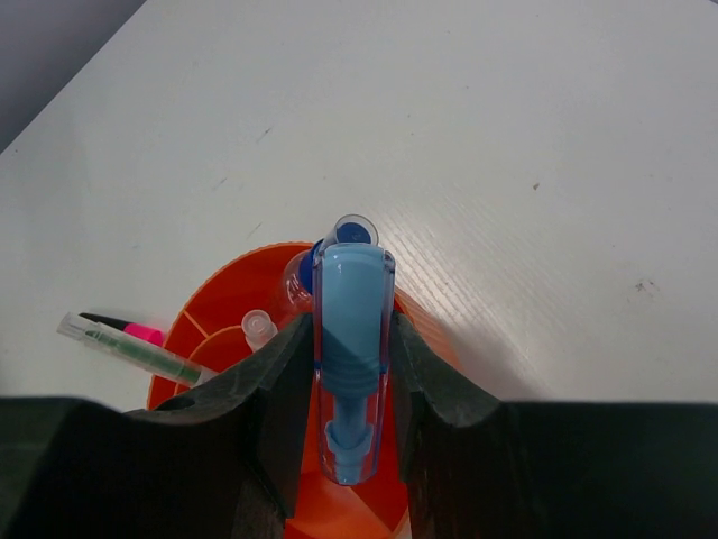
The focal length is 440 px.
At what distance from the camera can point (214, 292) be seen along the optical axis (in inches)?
9.01

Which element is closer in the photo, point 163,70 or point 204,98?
point 204,98

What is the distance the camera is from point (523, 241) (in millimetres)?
263

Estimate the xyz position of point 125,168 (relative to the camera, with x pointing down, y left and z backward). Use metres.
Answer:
(-0.098, 0.244, -0.437)

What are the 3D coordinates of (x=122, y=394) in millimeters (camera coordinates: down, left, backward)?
(104, 200, -355)

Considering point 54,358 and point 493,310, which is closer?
point 493,310

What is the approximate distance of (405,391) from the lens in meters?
0.086

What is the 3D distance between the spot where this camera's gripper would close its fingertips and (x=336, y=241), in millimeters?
28

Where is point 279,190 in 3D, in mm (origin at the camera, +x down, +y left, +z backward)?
(-60, 71, -350)

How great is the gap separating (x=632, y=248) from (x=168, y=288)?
1.109ft

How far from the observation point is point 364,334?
140mm

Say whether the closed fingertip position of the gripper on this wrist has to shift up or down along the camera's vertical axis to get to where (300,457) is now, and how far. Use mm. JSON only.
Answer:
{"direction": "down", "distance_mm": 28}

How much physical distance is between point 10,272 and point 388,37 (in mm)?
458

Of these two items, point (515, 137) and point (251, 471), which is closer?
point (251, 471)

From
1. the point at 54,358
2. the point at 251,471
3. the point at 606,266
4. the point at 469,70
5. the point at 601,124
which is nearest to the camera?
the point at 251,471

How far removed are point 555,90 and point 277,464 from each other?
11.24 inches

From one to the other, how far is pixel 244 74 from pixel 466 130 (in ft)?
0.747

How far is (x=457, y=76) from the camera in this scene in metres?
0.314

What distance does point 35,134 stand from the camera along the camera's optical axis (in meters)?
0.528

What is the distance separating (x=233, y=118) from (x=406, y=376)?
0.365 metres

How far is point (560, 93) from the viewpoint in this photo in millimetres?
280

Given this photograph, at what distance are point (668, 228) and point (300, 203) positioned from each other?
23.9cm

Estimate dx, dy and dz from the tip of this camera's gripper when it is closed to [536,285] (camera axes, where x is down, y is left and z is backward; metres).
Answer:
(-0.008, -0.103, -0.104)

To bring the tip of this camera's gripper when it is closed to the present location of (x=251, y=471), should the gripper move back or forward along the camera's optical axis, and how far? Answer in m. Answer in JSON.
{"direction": "back", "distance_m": 0.082}

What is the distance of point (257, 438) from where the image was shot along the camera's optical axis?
0.068m

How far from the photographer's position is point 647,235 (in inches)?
9.37

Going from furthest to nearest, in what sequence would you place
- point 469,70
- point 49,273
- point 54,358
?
point 49,273
point 54,358
point 469,70
